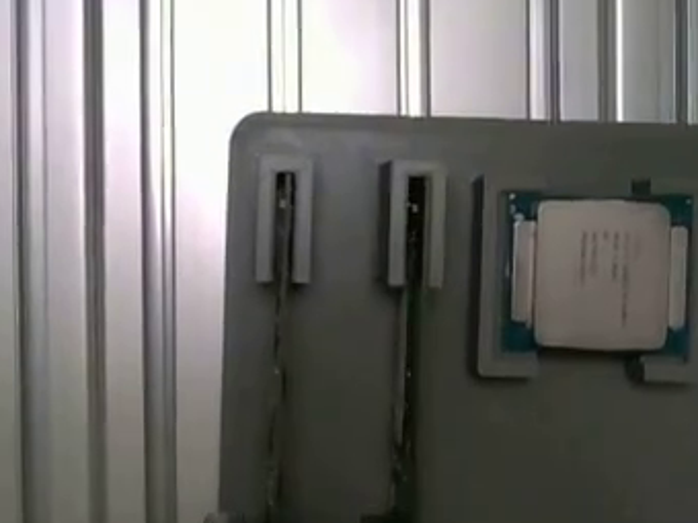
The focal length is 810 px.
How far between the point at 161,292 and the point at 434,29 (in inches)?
4.60

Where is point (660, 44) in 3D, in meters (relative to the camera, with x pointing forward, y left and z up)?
(0.260, -0.095, 0.067)

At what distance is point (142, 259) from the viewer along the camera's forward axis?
0.802 ft

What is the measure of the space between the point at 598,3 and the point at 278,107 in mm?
104

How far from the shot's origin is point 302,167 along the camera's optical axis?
0.716 ft

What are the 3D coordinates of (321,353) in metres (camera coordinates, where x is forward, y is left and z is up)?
(0.244, 0.009, -0.027)

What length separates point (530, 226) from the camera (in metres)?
0.24

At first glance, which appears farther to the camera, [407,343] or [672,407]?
[672,407]

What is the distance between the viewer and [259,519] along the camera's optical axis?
240 mm

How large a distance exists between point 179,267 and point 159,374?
0.03 meters

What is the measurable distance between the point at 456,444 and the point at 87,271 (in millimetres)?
124

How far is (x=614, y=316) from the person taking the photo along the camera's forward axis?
0.24 meters

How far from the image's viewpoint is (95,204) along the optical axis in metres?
0.24

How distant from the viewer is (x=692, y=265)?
24.4cm

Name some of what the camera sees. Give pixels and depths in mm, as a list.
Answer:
- silver processor chip (600, 273): 238 mm
- slatted aluminium table (37, 247): 243 mm

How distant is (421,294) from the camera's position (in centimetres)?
22.2
